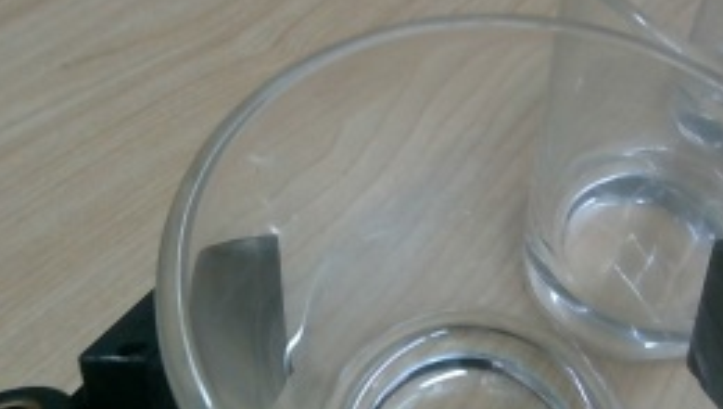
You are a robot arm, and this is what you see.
Q: distance camera pixel (23, 126)
Measure in cm.
A: 20.4
Q: Find the distance between pixel (226, 26) and the camera. Measure in cm.
A: 23.3
Q: depth check: pixel (101, 198) beyond pixel (474, 349)? True or false?
A: true
Q: Does pixel (154, 151) appear closer to the camera than pixel (513, 310) in this picture? True or false?
A: false
